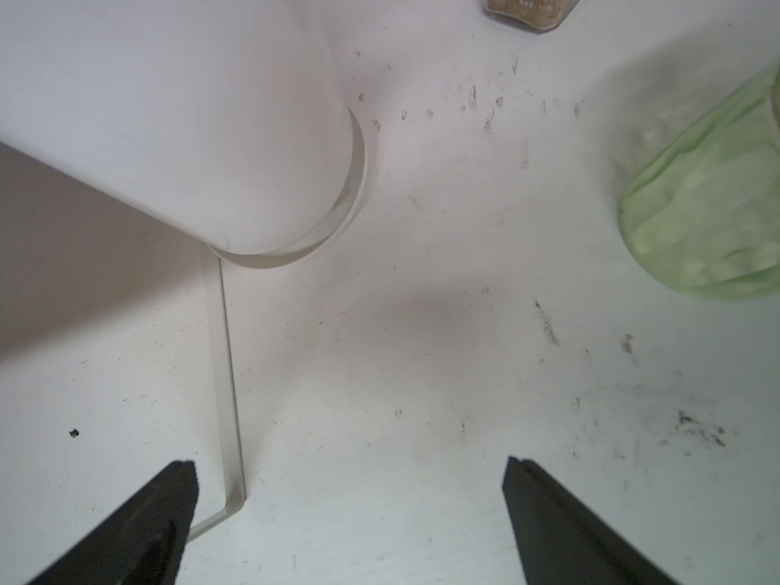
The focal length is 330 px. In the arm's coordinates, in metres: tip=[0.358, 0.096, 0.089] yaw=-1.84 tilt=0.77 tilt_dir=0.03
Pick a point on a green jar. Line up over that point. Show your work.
Green jar: at (713, 203)
Going straight down, the gripper lands at: (394, 436)
Gap right in the image: about 0.123 m
Gap up in the image: about 0.082 m
Image right, in the arm's axes = (cos(yaw), sin(yaw)) = (cos(-1.84), sin(-1.84)) = (-0.266, -0.964)
Image up, in the arm's axes = (-sin(yaw), cos(yaw)) = (0.964, -0.266)
Move = gap right * image right + gap up * image up = 0.123 * (-0.266, -0.964) + 0.082 * (0.964, -0.266) = (0.046, -0.140) m
Target = tip + move = (0.358, 0.096) + (0.046, -0.140) = (0.404, -0.044) m
Length of the move = sqrt(0.046^2 + (-0.140)^2) = 0.147 m
Already lined up (within 0.02 m)? 0.147 >= 0.02, so no
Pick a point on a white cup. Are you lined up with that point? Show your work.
White cup: at (182, 127)
Going straight down, the gripper lands at: (394, 436)
Gap right in the image: about -0.038 m
Gap up in the image: about 0.088 m
Image right, in the arm's axes = (cos(yaw), sin(yaw)) = (cos(-1.84), sin(-1.84)) = (-0.266, -0.964)
Image up, in the arm's axes = (-sin(yaw), cos(yaw)) = (0.964, -0.266)
Move = gap right * image right + gap up * image up = -0.038 * (-0.266, -0.964) + 0.088 * (0.964, -0.266) = (0.095, 0.013) m
Target = tip + move = (0.358, 0.096) + (0.095, 0.013) = (0.453, 0.109) m
Length of the move = sqrt(0.095^2 + 0.013^2) = 0.096 m
Lined up (within 0.02 m)? 0.096 >= 0.02, so no
